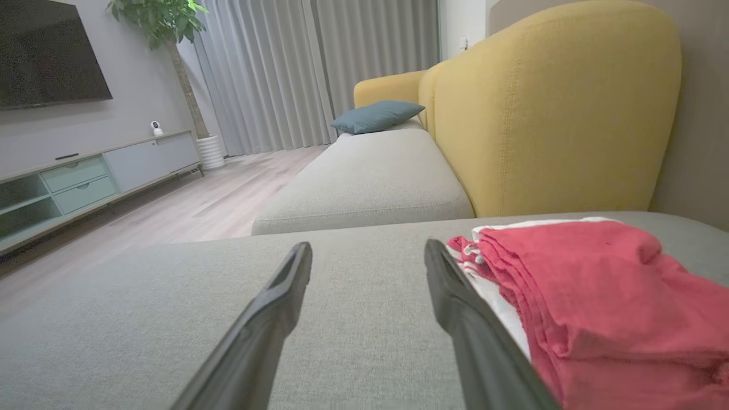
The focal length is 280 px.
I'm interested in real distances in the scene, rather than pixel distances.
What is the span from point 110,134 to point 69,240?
3.617 ft

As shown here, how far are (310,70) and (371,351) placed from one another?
390.9 centimetres

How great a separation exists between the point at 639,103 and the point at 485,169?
26.1 centimetres

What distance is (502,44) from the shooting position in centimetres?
50.6

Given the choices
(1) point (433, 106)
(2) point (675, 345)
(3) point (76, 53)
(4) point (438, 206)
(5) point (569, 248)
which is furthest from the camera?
(3) point (76, 53)

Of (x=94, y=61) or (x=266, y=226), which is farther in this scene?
(x=94, y=61)

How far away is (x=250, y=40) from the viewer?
3406 millimetres

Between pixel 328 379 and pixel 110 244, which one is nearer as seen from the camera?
pixel 328 379

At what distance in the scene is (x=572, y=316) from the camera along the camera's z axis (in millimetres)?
164

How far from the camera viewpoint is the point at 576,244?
0.729ft

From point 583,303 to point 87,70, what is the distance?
3338mm

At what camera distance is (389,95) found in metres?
2.704

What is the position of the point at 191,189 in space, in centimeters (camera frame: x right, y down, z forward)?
(-159.8, -34.7, 256.5)

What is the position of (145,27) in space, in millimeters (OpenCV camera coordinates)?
(-2160, -1975, 2637)

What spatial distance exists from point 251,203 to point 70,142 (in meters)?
1.582

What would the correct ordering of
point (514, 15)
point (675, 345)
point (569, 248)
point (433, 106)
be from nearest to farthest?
point (675, 345), point (569, 248), point (514, 15), point (433, 106)

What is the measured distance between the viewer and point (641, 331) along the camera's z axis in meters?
0.154

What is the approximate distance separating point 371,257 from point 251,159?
142.78 inches

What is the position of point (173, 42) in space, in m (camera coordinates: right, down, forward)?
(-2.033, -1.966, 2.892)

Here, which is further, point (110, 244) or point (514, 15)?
point (110, 244)

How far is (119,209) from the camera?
7.636 feet

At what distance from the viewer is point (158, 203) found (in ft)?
7.605

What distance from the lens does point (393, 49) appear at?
331.3 centimetres
